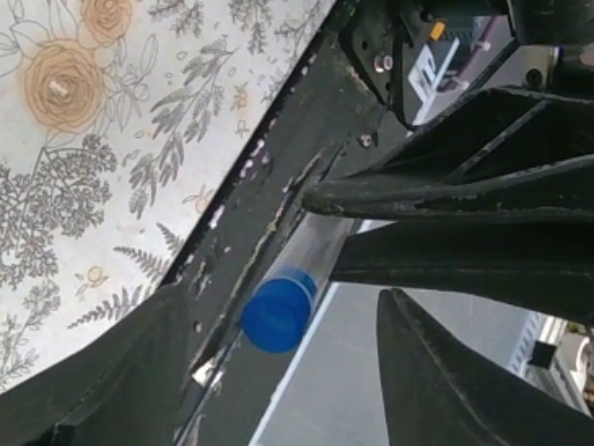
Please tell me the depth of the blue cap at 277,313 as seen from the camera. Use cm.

13.8 centimetres, roughly.

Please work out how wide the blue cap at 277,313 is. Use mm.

Approximately 12 millimetres.

